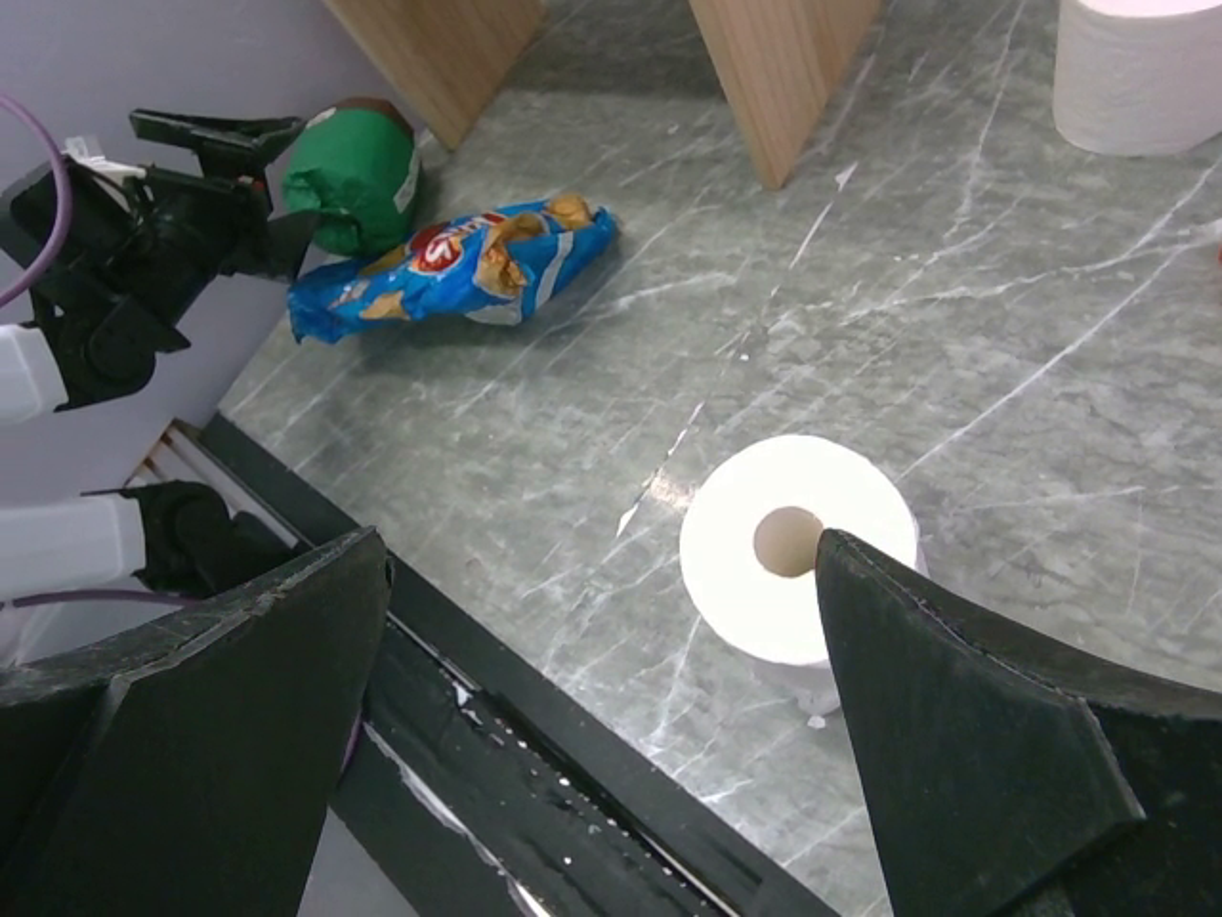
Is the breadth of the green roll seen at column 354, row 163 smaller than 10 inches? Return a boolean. True
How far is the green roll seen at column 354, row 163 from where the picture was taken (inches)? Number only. 27.7
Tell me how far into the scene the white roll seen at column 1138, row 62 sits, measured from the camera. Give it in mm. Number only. 410
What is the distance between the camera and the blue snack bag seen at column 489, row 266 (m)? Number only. 0.519
